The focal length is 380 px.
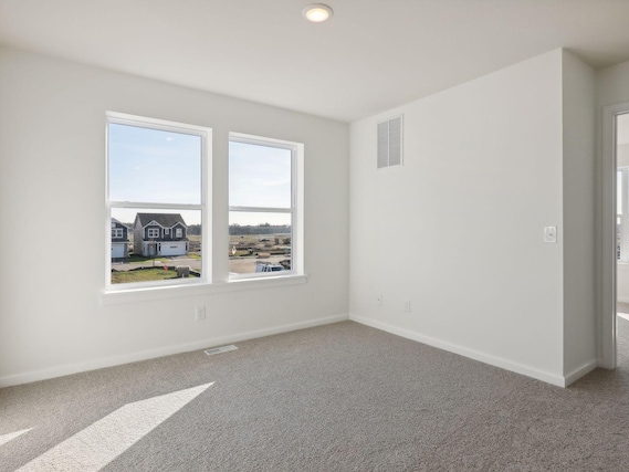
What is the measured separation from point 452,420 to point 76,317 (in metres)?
2.96

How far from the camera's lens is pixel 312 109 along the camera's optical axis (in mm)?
4289

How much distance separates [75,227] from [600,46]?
4293 mm

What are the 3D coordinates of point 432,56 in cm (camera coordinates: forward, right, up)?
(294, 93, 140)

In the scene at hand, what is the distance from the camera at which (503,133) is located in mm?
3190

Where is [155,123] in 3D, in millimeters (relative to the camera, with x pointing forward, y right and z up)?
(3536, -1493, 1057)

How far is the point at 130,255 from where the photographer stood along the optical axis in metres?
3.47

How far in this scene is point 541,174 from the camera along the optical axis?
2943 millimetres

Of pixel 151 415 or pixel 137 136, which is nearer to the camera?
pixel 151 415

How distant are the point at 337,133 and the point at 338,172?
500 millimetres

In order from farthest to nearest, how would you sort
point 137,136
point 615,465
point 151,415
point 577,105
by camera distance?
point 137,136 > point 577,105 > point 151,415 > point 615,465

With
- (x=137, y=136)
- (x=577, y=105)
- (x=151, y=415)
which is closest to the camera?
(x=151, y=415)

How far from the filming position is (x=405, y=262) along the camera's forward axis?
412cm

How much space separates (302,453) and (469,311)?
2149 mm

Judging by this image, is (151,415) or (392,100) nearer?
(151,415)

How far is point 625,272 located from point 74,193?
746 cm

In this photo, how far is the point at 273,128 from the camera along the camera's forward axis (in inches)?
165

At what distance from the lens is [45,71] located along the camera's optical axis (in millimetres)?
2951

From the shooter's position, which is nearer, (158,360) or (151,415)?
(151,415)

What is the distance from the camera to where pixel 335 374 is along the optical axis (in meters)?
3.09

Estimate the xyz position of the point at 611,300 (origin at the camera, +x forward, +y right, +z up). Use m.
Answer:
(3.15, 2.50, -0.54)

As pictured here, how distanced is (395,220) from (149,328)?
274cm

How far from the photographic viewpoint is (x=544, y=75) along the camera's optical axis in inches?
114
